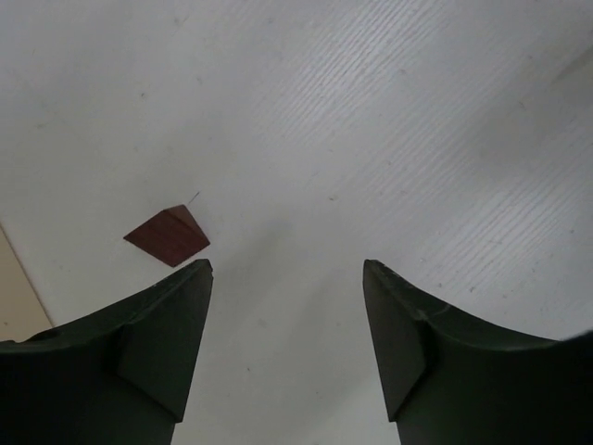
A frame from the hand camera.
Q: Checking: how far is the dark reddish-brown cube @ <168, 235> from my camera right now, in cm? Answer in JSON.
A: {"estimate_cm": 20.2}
Q: The point at <240, 148> or the point at <436, 313>, farther from camera? Answer in JSON.
A: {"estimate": "point at <240, 148>"}
Q: In this photo, does the point at <429, 100> lie less than 50 centimetres from the point the shot was taken from? Answer in JSON.
A: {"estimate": true}
Q: distance from camera to the point at <199, 195>, in cm? Answer in JSON.
A: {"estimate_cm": 21.3}
Q: What distance is the point at <110, 209> from the camera at, in cm? Answer in JSON.
A: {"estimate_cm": 21.6}
Q: If I drew a straight line from the point at <110, 209> to the dark reddish-brown cube @ <168, 235>, how long would it be, in cm? Answer in JSON.
A: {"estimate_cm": 4.5}
